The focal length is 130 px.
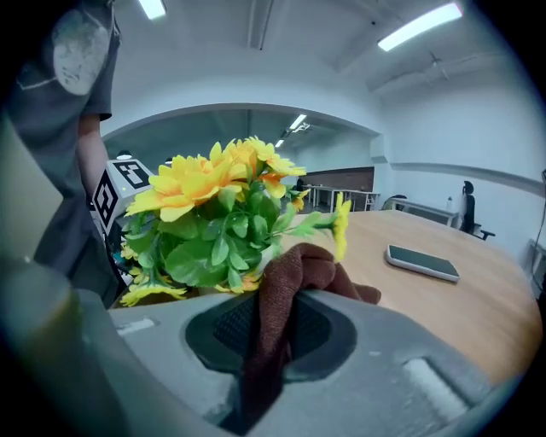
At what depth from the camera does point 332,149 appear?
4.157 meters

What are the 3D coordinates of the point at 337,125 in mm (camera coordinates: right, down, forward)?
(2092, -3152, 3533)

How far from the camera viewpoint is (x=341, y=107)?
1780 millimetres

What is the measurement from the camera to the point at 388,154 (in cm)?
213.8

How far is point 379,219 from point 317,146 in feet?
18.104

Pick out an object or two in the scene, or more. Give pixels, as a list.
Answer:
- flowers [223,183]
- brown cloth [299,265]

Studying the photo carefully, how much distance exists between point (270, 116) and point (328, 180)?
319.1 cm

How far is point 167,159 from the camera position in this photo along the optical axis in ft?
16.376

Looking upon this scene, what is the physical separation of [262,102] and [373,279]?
241.3 cm

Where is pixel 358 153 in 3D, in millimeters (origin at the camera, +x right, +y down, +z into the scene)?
(2412, -1913, 3104)

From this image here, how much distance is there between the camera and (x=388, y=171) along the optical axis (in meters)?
2.277

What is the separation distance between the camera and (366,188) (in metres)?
3.054

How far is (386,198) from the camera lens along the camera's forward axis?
2.430 metres

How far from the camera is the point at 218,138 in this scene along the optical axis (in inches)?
211.37

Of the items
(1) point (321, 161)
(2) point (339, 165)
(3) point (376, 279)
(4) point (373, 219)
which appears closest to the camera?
(3) point (376, 279)

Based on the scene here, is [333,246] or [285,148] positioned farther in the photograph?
[285,148]

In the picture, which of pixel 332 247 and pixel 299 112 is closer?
pixel 332 247

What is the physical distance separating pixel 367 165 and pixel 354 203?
1139 millimetres
